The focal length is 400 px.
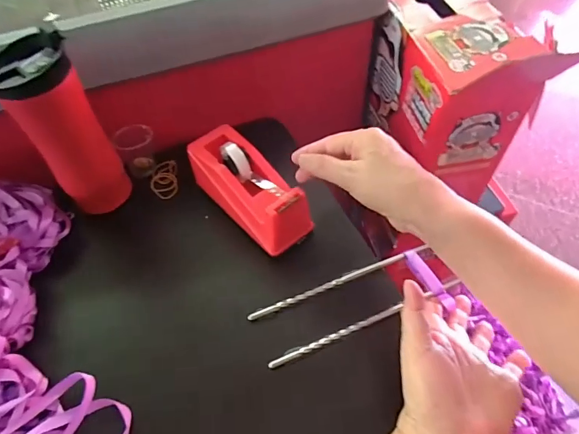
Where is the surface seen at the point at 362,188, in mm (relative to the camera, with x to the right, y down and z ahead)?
(59, -23, 333)

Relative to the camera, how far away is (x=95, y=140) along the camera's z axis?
42.4 cm

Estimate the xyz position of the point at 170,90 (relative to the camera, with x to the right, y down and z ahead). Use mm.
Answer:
(-152, -161, 503)

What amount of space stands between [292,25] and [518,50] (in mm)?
428

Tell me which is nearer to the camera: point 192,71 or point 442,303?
point 442,303

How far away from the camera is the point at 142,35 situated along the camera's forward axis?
0.68m

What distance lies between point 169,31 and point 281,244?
0.50 metres

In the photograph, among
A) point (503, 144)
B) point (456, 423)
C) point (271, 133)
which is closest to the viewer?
point (456, 423)

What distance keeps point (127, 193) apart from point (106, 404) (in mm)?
246

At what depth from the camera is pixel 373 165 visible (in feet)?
1.06

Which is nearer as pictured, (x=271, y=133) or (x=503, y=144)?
(x=503, y=144)

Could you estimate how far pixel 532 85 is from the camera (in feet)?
1.38

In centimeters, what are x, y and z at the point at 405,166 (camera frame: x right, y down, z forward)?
(8.8, -3.9, 31.6)

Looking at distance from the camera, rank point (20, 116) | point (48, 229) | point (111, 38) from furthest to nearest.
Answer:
point (111, 38), point (48, 229), point (20, 116)

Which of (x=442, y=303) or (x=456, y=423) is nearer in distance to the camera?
(x=456, y=423)

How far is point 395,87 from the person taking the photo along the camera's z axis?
54.3cm

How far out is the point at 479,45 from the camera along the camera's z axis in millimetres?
454

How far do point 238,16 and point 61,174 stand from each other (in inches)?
18.49

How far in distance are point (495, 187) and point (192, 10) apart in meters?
0.60

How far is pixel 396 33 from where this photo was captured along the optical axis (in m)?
0.51

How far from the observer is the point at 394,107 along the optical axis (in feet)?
1.83

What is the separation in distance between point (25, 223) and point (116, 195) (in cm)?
10.0

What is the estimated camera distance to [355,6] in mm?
715
